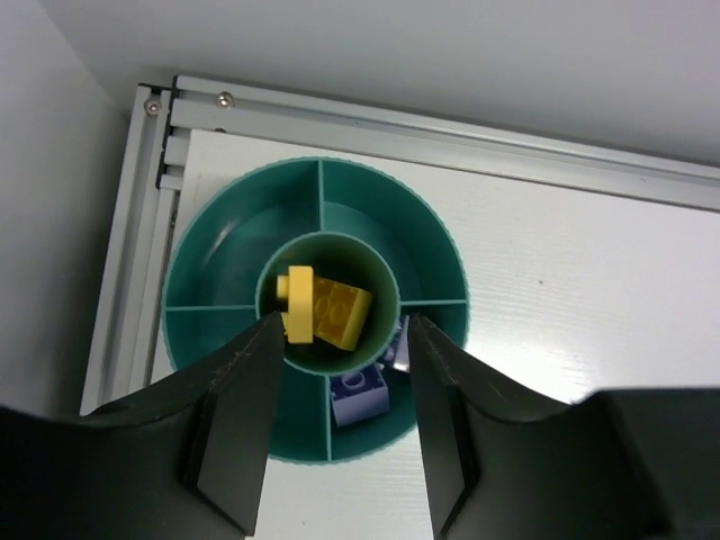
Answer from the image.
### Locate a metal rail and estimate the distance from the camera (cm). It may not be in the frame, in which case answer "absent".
(x=158, y=146), 33.3 cm

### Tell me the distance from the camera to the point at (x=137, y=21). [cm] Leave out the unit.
29.8

